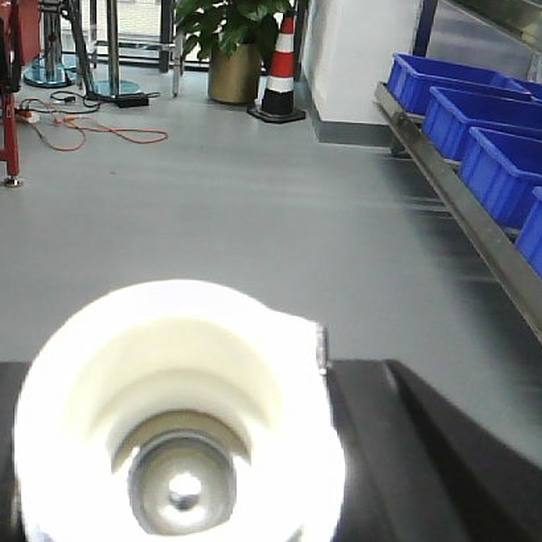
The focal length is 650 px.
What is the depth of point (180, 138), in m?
3.080
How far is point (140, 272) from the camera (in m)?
2.085
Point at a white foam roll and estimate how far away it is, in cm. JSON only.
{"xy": [151, 349], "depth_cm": 10.9}
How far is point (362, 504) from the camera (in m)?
0.084
